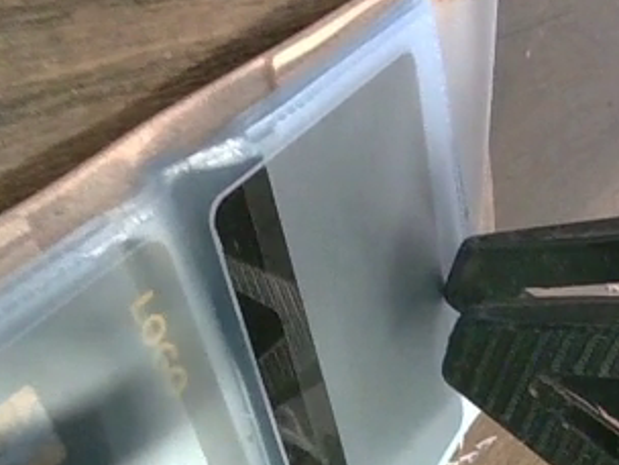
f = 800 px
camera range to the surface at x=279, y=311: 114mm
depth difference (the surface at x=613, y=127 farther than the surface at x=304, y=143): 146mm
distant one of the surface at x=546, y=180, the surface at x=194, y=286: the surface at x=546, y=180
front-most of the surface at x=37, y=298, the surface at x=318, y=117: the surface at x=37, y=298
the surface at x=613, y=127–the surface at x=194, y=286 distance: 199mm
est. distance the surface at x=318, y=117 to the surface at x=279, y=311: 28mm
